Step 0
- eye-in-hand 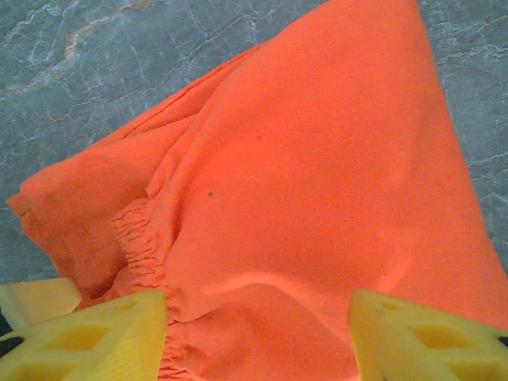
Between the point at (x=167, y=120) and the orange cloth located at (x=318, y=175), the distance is 9.9 centimetres.
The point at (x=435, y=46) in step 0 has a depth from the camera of 17.7 centimetres.
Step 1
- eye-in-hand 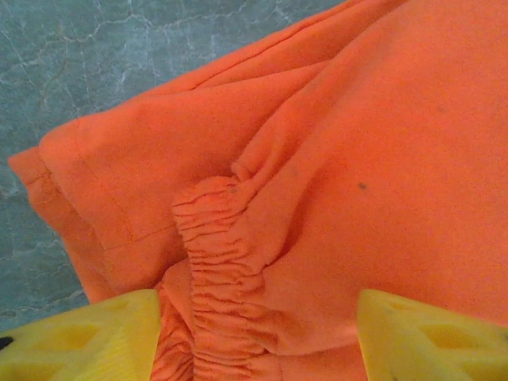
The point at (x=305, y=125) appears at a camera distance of 12.3 centimetres.
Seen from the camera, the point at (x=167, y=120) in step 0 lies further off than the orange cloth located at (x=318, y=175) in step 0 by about 3.4 centimetres.
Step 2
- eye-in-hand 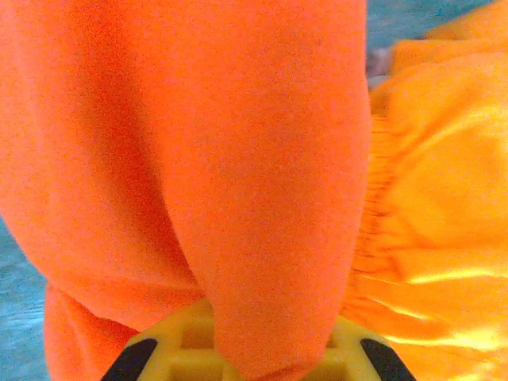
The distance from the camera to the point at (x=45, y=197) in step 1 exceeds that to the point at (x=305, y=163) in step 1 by 3.2 centimetres.
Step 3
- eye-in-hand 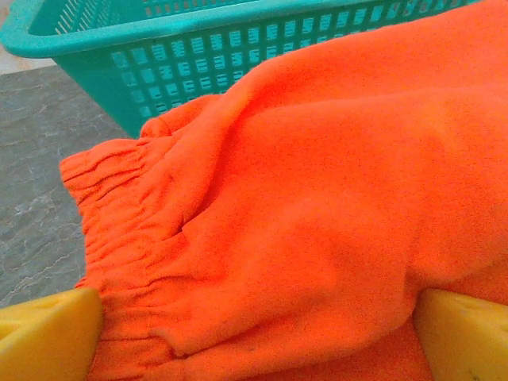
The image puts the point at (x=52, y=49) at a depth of 14.3 centimetres.
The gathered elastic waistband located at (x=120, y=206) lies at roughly 9.6 centimetres from the camera.
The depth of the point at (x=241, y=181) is 9.2 centimetres.
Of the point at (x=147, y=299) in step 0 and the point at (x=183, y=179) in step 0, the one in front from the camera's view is the point at (x=147, y=299) in step 0.
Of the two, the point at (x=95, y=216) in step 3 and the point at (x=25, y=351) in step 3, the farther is the point at (x=95, y=216) in step 3.
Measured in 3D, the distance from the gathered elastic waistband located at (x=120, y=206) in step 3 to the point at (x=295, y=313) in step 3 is 6.1 centimetres.
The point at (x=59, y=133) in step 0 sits 22.2 centimetres from the camera.
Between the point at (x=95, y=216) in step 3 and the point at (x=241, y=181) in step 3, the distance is 4.7 centimetres.
